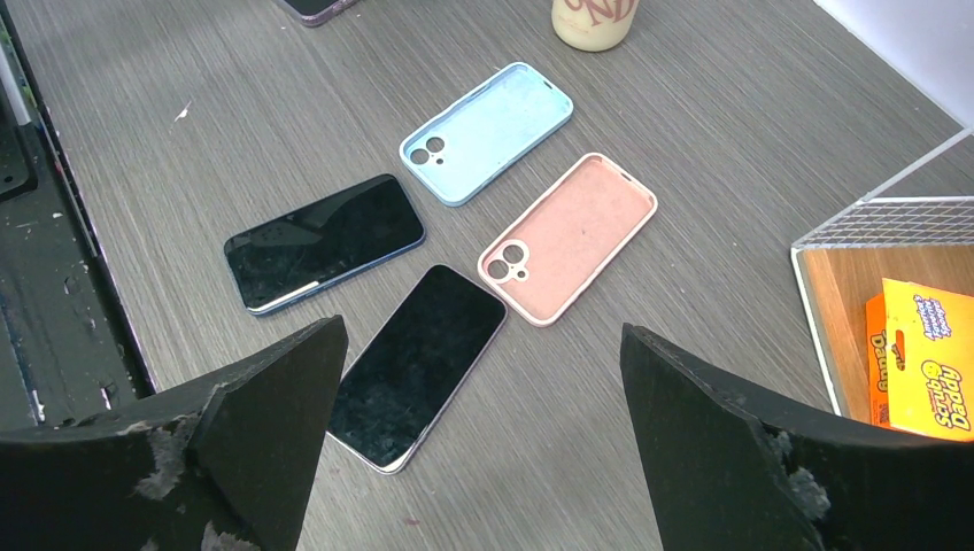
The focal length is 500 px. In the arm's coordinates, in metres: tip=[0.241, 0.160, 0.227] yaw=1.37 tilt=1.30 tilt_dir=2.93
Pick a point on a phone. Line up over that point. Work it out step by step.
Phone: pixel (414, 364)
Where the gripper would land: (472, 426)
Gap right in the picture: about -0.042 m
Gap up in the picture: about 0.041 m
Picture right, in the arm's axes = (cos(yaw), sin(yaw)) = (cos(1.37), sin(1.37)) = (0.199, 0.980)
Picture up, in the arm's axes = (-sin(yaw), cos(yaw)) = (-0.980, 0.199)
Move = gap right * picture right + gap up * picture up = -0.042 * (0.199, 0.980) + 0.041 * (-0.980, 0.199) = (-0.049, -0.033) m
Target = tip + move = (0.241, 0.160) + (-0.049, -0.033) = (0.192, 0.127) m
Length of the move = sqrt((-0.049)^2 + (-0.033)^2) = 0.059 m
Lined up to begin with (within 0.02 m)? 0.059 >= 0.02, so no
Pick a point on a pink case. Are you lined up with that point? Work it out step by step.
Pink case: pixel (573, 230)
Where the gripper would land: (472, 426)
Gap right in the picture: about 0.078 m
Gap up in the picture: about 0.154 m
Picture right, in the arm's axes = (cos(yaw), sin(yaw)) = (cos(1.37), sin(1.37)) = (0.199, 0.980)
Picture up, in the arm's axes = (-sin(yaw), cos(yaw)) = (-0.980, 0.199)
Move = gap right * picture right + gap up * picture up = 0.078 * (0.199, 0.980) + 0.154 * (-0.980, 0.199) = (-0.135, 0.107) m
Target = tip + move = (0.241, 0.160) + (-0.135, 0.107) = (0.106, 0.267) m
Length of the move = sqrt((-0.135)^2 + 0.107^2) = 0.172 m
Lined up (within 0.02 m)? 0.172 >= 0.02, so no
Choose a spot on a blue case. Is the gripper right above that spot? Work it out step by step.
Blue case: pixel (509, 114)
Where the gripper would land: (472, 426)
Gap right in the picture: about 0.026 m
Gap up in the picture: about 0.268 m
Picture right, in the arm's axes = (cos(yaw), sin(yaw)) = (cos(1.37), sin(1.37)) = (0.199, 0.980)
Picture up, in the arm's axes = (-sin(yaw), cos(yaw)) = (-0.980, 0.199)
Move = gap right * picture right + gap up * picture up = 0.026 * (0.199, 0.980) + 0.268 * (-0.980, 0.199) = (-0.257, 0.079) m
Target = tip + move = (0.241, 0.160) + (-0.257, 0.079) = (-0.016, 0.239) m
Length of the move = sqrt((-0.257)^2 + 0.079^2) = 0.269 m
Lined up (within 0.02 m)? 0.269 >= 0.02, so no
